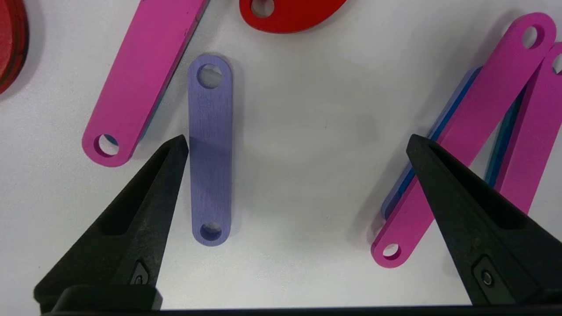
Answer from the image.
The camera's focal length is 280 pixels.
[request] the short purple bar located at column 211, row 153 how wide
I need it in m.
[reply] 0.019 meters
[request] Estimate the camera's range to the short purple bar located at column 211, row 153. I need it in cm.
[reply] 12.6 centimeters
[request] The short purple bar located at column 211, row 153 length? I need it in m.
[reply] 0.088 meters
